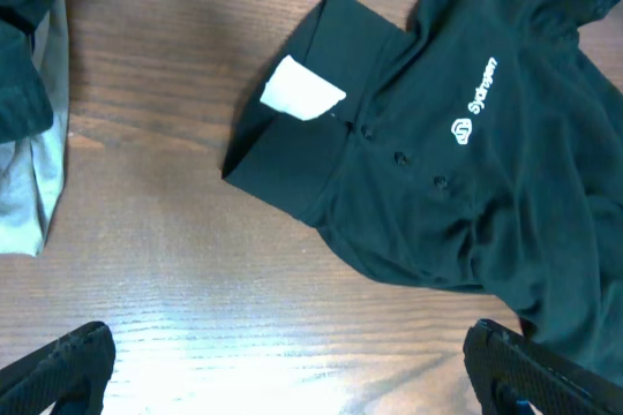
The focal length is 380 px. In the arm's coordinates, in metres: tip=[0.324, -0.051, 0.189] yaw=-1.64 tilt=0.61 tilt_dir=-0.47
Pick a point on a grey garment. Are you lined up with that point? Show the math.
Grey garment: pixel (9, 232)
Going straight down, the gripper lands at: (219, 276)
Offset right in the image ~ -0.133 m
Offset up in the image ~ 0.031 m
Image right, in the arm's axes = (cos(yaw), sin(yaw)) = (cos(-1.64), sin(-1.64)) = (-0.069, -0.998)
Image up, in the arm's axes = (-sin(yaw), cos(yaw)) = (0.998, -0.069)
Move = offset right * image right + offset up * image up = -0.133 * (-0.069, -0.998) + 0.031 * (0.998, -0.069) = (0.040, 0.131) m
Goal = tip + move = (0.324, -0.051) + (0.040, 0.131) = (0.364, 0.080) m
Length of the move = sqrt(0.040**2 + 0.131**2) = 0.137 m
Lined up (within 0.02 m)? 0.137 >= 0.02, so no
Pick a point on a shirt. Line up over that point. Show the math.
Shirt: pixel (468, 178)
Going straight down, the gripper lands at: (219, 276)
Offset right in the image ~ 0.224 m
Offset up in the image ~ 0.089 m
Image right, in the arm's axes = (cos(yaw), sin(yaw)) = (cos(-1.64), sin(-1.64)) = (-0.069, -0.998)
Image up, in the arm's axes = (-sin(yaw), cos(yaw)) = (0.998, -0.069)
Move = offset right * image right + offset up * image up = 0.224 * (-0.069, -0.998) + 0.089 * (0.998, -0.069) = (0.073, -0.230) m
Goal = tip + move = (0.324, -0.051) + (0.073, -0.230) = (0.397, -0.281) m
Length of the move = sqrt(0.073**2 + (-0.230)**2) = 0.241 m
Lined up to begin with (within 0.02 m)? 0.241 >= 0.02, so no
